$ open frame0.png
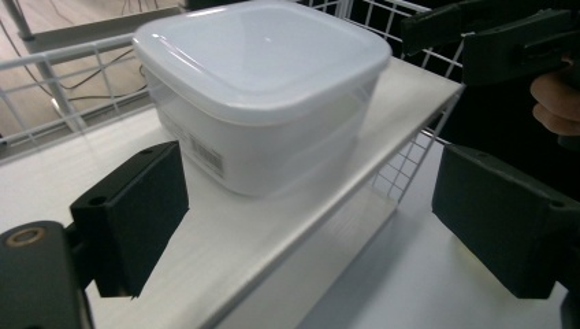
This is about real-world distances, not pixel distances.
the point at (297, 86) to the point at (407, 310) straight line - 30 centimetres
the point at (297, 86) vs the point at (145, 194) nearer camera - the point at (145, 194)
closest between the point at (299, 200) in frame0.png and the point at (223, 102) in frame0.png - the point at (223, 102) in frame0.png
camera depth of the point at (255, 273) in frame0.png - 14 centimetres
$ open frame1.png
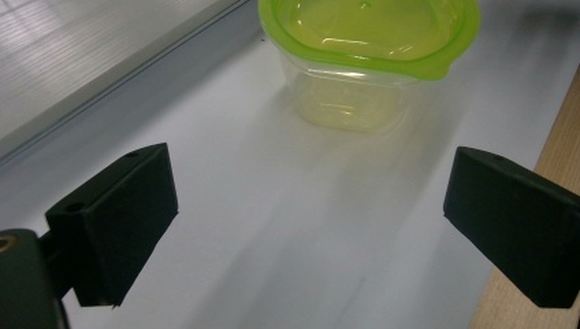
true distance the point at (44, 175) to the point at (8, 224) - 3 centimetres
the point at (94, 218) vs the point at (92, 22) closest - the point at (94, 218)
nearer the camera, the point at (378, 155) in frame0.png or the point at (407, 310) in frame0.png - the point at (378, 155) in frame0.png
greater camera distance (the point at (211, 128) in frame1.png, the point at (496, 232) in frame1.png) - the point at (211, 128) in frame1.png
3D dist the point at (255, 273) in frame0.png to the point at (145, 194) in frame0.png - 8 centimetres
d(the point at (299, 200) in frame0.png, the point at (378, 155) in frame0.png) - 7 centimetres
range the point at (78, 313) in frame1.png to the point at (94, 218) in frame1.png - 8 centimetres
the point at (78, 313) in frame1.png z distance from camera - 12 centimetres
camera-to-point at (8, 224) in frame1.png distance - 15 centimetres
